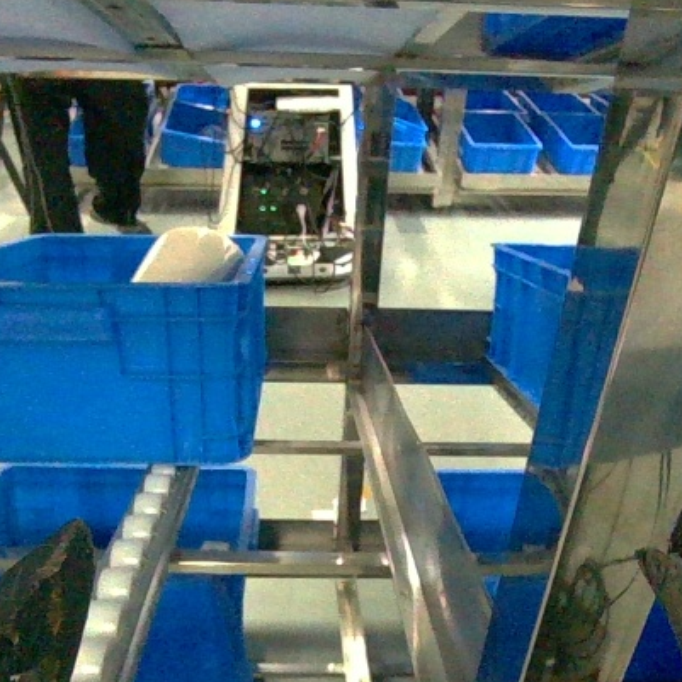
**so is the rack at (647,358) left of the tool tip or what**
Nope

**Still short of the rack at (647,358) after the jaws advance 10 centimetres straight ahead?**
Nope

